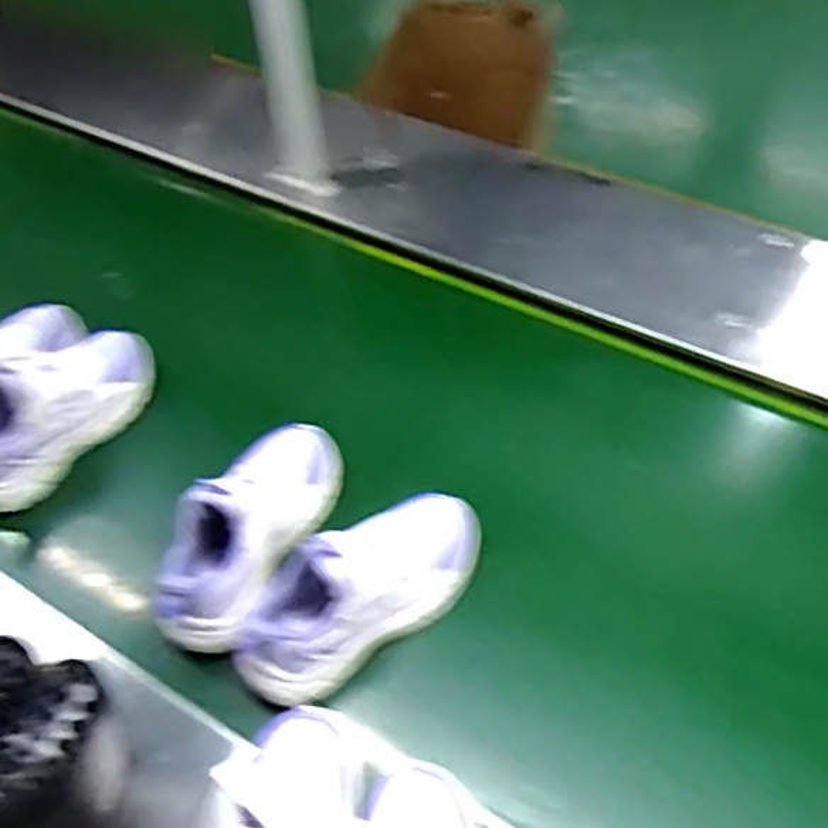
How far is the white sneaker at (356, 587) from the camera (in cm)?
69.0
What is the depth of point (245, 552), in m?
0.681
